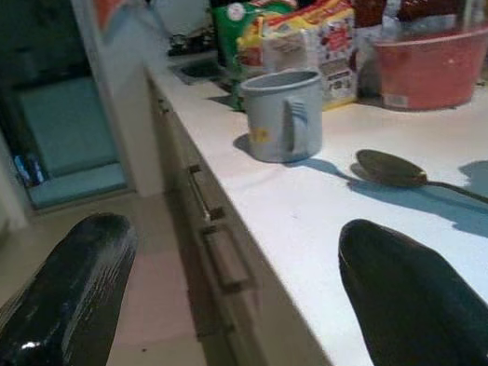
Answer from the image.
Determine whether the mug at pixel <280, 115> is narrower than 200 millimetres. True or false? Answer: True
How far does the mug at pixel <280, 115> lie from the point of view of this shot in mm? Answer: 370 millimetres
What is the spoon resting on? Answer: The spoon is resting on the white countertop.
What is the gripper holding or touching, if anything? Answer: The gripper isn't holding anything.
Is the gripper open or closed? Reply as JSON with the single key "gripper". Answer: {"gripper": "open"}
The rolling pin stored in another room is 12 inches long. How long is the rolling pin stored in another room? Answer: 12 inches
